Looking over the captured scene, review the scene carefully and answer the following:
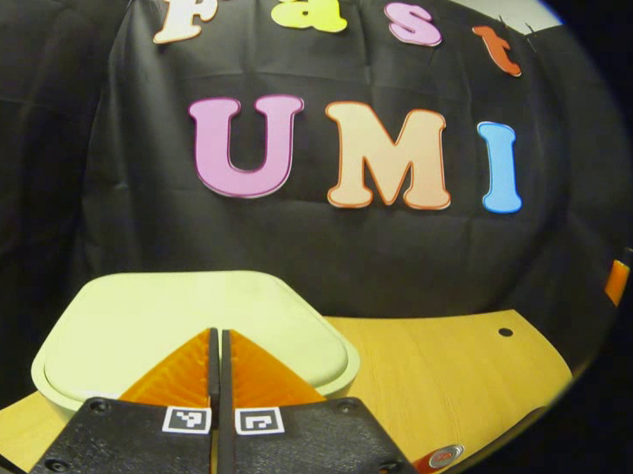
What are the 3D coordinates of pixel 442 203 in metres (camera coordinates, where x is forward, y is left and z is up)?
(0.689, -0.353, 0.089)

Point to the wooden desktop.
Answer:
(433,375)

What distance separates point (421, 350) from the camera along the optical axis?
57.4 centimetres

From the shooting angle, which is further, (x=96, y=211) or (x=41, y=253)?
(x=96, y=211)

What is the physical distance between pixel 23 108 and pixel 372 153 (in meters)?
0.853

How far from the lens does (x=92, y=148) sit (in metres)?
0.576

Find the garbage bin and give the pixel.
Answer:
[190,323]

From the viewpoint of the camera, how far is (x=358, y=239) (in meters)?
0.702

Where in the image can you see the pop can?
(442,457)

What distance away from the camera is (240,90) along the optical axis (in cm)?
59.7

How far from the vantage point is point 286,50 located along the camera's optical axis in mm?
587

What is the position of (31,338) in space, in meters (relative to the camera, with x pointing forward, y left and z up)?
(0.381, 0.707, -0.357)

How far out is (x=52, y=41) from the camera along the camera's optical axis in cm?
24.5

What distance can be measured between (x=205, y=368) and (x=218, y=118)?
0.680 metres

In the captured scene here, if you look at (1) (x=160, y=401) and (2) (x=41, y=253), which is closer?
(1) (x=160, y=401)

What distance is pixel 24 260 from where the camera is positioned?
0.370 meters

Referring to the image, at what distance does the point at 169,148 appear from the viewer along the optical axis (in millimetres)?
616

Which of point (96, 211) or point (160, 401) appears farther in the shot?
point (96, 211)

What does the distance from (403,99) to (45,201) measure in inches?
39.38

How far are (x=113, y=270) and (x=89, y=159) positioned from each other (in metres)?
0.423
